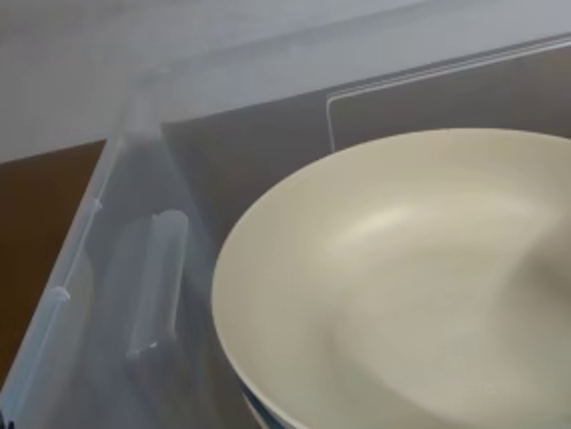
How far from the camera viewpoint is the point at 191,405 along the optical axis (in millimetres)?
279

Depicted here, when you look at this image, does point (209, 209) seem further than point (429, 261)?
Yes

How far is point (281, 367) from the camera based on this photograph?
259 mm

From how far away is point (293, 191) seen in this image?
324 millimetres

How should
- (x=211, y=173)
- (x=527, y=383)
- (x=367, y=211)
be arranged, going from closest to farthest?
(x=527, y=383) → (x=367, y=211) → (x=211, y=173)

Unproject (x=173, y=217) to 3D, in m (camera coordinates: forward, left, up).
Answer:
(0.305, 0.051, -0.001)

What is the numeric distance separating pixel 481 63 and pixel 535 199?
0.084 meters

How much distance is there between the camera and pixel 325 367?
0.909ft

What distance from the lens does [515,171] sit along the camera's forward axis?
32.8 cm

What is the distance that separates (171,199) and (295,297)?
81mm

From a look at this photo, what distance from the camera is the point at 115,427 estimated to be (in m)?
0.215

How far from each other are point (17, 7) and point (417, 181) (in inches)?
16.74

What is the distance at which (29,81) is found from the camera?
61.5 centimetres

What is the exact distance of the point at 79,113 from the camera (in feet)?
2.076

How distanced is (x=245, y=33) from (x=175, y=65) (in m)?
0.262

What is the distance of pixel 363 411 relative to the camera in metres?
0.257

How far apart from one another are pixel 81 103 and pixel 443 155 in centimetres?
40.9

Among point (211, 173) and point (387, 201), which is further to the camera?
point (211, 173)

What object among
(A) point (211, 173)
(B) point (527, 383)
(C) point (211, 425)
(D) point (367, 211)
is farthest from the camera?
(A) point (211, 173)

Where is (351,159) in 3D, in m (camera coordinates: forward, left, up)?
(0.337, -0.035, 0.029)

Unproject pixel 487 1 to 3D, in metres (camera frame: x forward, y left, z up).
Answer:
(0.336, -0.109, 0.114)

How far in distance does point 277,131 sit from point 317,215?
0.068 metres

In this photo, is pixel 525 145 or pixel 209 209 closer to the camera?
pixel 525 145
